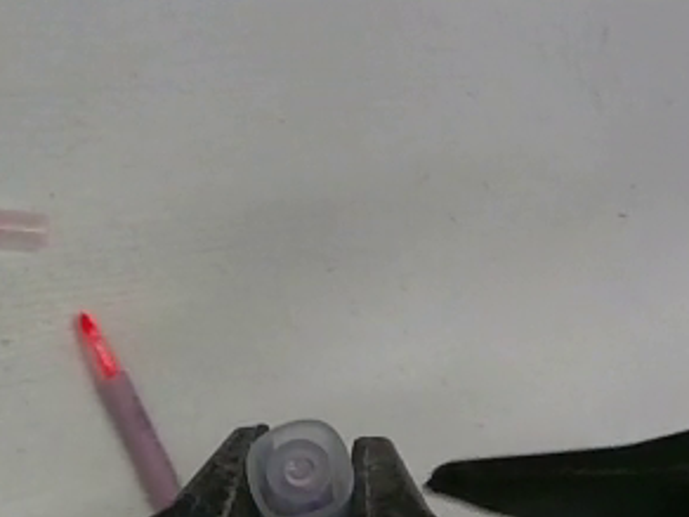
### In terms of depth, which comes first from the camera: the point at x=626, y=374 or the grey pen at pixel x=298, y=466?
The grey pen at pixel x=298, y=466.

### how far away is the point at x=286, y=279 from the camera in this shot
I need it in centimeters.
39.8cm.

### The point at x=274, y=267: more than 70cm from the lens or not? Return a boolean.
False

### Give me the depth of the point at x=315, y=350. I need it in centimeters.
39.8cm.

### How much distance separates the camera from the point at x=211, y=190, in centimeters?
38.8cm.

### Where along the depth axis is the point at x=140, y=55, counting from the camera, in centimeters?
38.4cm.

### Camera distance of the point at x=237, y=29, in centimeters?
41.2cm.

